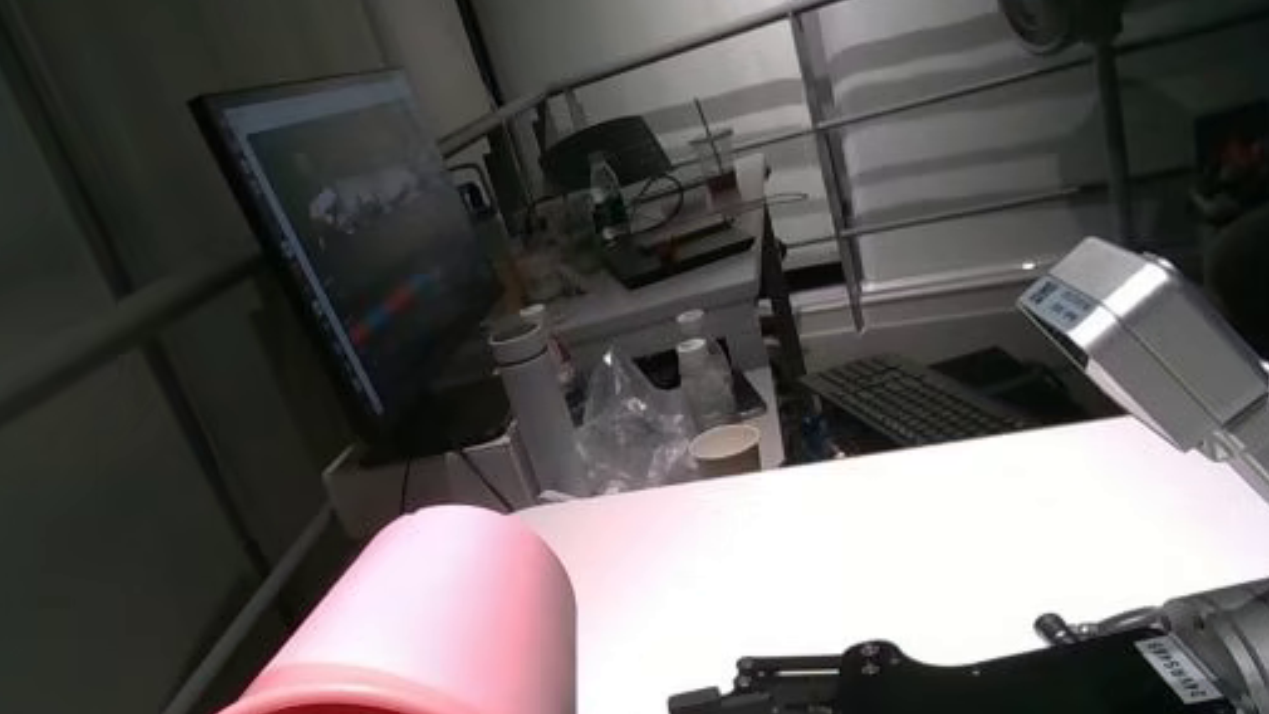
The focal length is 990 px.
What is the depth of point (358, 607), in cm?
16.3
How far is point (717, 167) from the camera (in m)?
2.420
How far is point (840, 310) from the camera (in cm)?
327.9
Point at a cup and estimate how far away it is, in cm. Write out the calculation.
Position in the image: (729, 448)
Opposite edges: (692, 455), (760, 445)
Size in the image = √((760 − 692)² + (455 − 445)²) = 69 px
Real size ≈ 6.9 cm
Distance from the camera = focal length × real size ÷ size in the image = 990 × 6.9 ÷ 69 = 99.0 cm
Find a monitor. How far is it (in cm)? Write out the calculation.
Position in the image: (350, 199)
Opposite edges: (293, 83), (437, 371)
Size in the image = √((437 − 293)² + (371 − 83)²) = 322 px
Real size ≈ 37.0 cm
Distance from the camera = focal length × real size ÷ size in the image = 990 × 37.0 ÷ 322 = 113.8 cm
